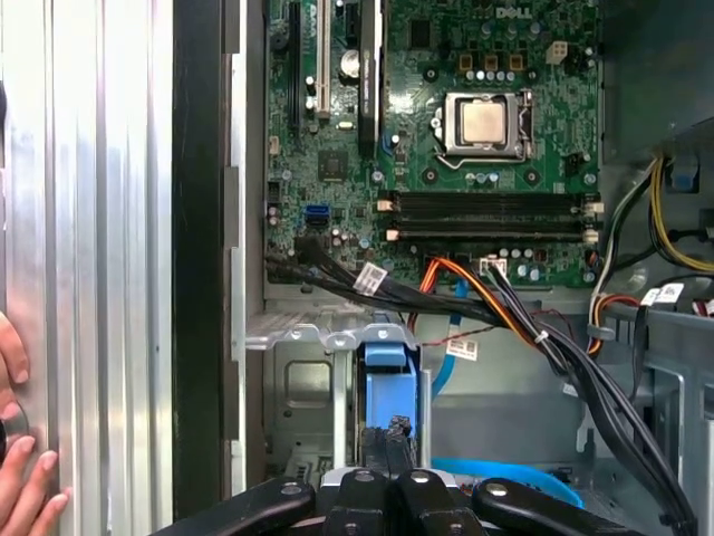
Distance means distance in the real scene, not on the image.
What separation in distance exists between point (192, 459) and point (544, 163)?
29.6 centimetres

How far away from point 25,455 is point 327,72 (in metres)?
0.362

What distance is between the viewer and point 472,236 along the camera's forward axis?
1.019 feet

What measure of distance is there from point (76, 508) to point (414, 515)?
1.195ft

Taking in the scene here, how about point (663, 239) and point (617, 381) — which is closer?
point (617, 381)

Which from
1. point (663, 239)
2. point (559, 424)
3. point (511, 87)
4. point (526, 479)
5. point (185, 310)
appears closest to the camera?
point (185, 310)

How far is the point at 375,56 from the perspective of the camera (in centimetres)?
25.1

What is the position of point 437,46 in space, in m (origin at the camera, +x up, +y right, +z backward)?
(0.167, 0.060, -0.321)

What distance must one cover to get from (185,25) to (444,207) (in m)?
0.204

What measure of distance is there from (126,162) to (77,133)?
0.045 m

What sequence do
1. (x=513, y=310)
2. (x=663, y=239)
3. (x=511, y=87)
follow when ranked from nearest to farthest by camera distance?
1. (x=513, y=310)
2. (x=663, y=239)
3. (x=511, y=87)

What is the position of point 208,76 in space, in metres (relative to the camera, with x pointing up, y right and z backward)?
(0.075, -0.056, -0.166)

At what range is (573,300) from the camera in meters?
0.333

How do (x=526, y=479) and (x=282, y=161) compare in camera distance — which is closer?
(x=526, y=479)

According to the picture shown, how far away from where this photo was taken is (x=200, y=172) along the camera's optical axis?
0.166 m

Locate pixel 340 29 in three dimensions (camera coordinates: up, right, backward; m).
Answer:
(0.177, -0.011, -0.317)

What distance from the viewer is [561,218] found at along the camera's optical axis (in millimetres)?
319

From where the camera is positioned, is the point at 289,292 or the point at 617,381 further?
the point at 289,292

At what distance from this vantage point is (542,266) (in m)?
0.324

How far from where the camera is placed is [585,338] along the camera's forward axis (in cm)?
32.8

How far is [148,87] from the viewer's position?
339 millimetres

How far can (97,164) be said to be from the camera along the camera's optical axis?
0.340 m

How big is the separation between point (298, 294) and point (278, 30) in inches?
7.60
